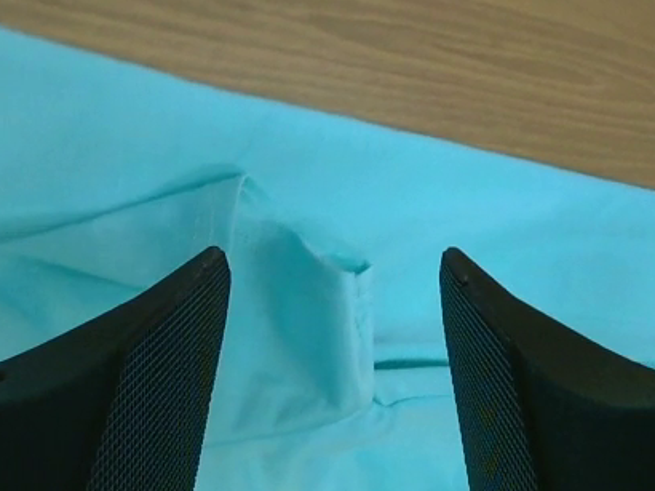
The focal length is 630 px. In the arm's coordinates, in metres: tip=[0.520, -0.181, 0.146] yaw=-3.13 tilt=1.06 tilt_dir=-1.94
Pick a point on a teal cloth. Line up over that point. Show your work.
Teal cloth: pixel (27, 179)
Spot straight below the gripper: (176, 248)
Error right in the picture ≈ -0.055 m
Error up in the picture ≈ 0.026 m
Picture right, in the arm's axes = (cos(yaw), sin(yaw)) = (cos(-3.13), sin(-3.13)) = (-1.000, -0.012)
Picture up, in the arm's axes = (-sin(yaw), cos(yaw)) = (0.012, -1.000)
Move = error right × picture right + error up × picture up = -0.055 × (-1.000, -0.012) + 0.026 × (0.012, -1.000) = (0.055, -0.025) m
Goal = tip + move = (0.520, -0.181) + (0.055, -0.025) = (0.575, -0.206) m
Length of the move = √(0.055² + (-0.025)²) = 0.060 m
Already lined up (within 0.02 m)? 0.060 ≥ 0.02, so no
